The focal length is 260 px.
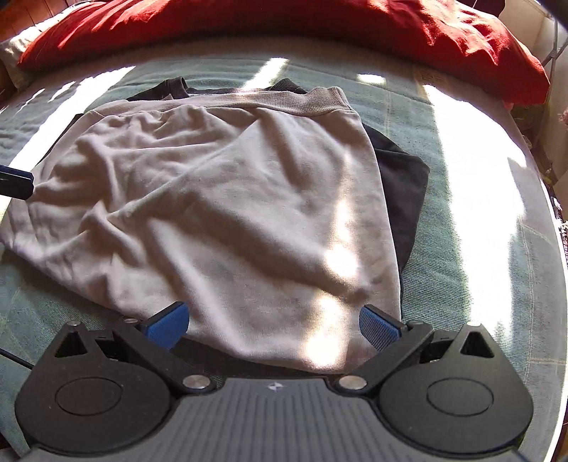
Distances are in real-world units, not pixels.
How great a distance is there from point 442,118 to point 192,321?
15.64 inches

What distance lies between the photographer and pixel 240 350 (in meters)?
0.155

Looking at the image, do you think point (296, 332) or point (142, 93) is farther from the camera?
point (142, 93)

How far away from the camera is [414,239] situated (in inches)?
7.66

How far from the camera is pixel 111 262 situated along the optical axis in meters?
0.176

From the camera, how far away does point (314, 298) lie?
17.1 cm

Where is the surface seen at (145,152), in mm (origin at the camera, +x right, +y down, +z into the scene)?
(-117, -83, 210)

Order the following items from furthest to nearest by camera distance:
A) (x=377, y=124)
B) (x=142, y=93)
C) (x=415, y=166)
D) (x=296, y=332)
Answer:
(x=142, y=93) → (x=377, y=124) → (x=415, y=166) → (x=296, y=332)

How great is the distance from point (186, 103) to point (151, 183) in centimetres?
12.3

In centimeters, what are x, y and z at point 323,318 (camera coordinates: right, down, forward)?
(3.2, 4.7, 16.5)

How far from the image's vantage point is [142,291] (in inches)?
6.53

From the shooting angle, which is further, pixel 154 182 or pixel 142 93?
pixel 142 93

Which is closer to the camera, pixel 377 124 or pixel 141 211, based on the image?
pixel 141 211

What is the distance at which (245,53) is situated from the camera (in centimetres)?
37.9

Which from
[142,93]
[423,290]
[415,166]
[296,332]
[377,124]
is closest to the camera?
[296,332]

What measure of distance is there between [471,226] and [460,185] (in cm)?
5.4

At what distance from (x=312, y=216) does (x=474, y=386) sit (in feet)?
0.541

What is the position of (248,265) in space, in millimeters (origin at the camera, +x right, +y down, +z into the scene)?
(-18, 14, 180)

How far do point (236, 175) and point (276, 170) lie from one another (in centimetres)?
3.4

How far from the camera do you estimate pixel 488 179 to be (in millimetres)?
243

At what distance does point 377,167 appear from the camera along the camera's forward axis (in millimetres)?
218

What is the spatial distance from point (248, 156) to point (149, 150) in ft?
0.309

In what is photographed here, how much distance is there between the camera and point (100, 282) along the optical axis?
16.9 centimetres
